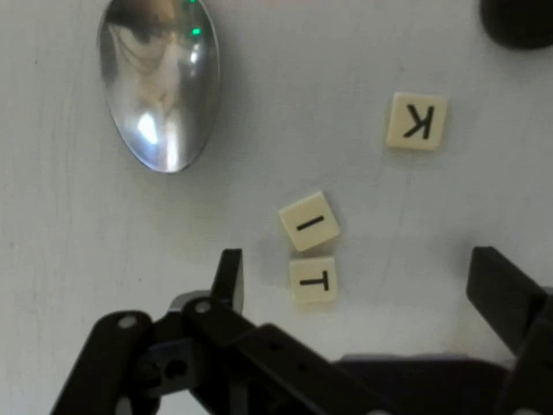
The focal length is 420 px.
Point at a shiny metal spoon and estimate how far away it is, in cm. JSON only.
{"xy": [158, 44], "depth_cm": 12.7}
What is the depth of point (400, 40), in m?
0.142
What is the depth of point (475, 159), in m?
0.153
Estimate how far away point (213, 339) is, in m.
0.101
